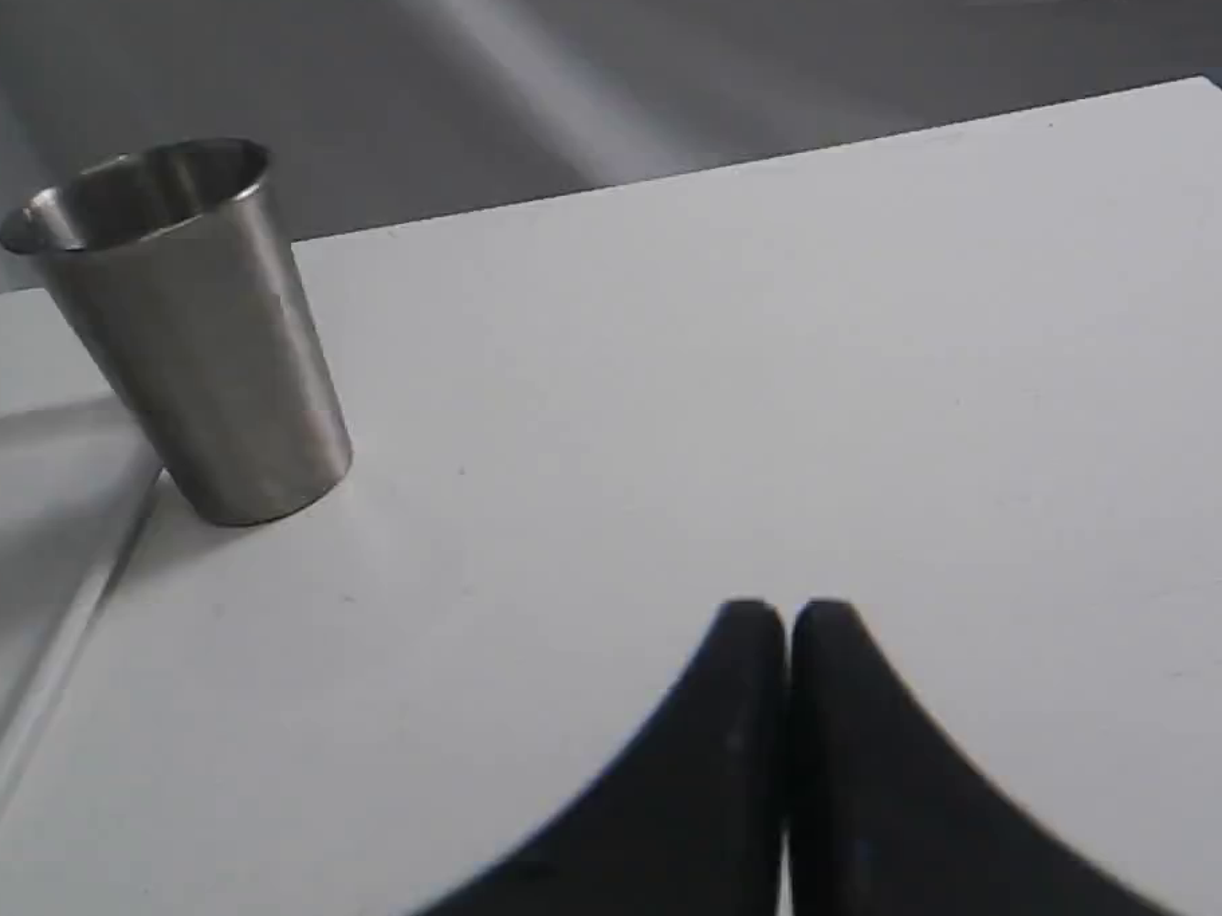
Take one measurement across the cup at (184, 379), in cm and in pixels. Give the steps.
Real size ≈ 14.6 cm
Endpoints: (122, 155), (226, 526)
Size in the image = √((226 − 122)² + (526 − 155)²) = 385 px
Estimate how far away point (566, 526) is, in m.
0.434
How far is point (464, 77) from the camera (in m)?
1.160
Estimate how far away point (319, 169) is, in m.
1.172
